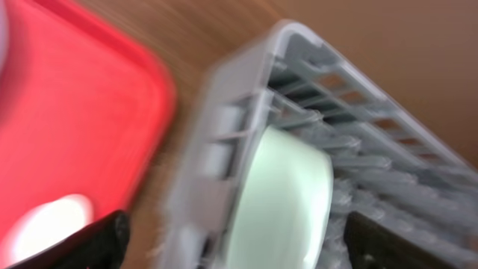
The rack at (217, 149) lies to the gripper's left.
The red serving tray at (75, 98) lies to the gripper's left.
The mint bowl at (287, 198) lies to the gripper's right.
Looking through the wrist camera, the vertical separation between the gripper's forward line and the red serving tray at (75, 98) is 2.0 centimetres up.
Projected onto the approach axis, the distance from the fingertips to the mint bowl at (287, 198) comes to 3.8 centimetres.
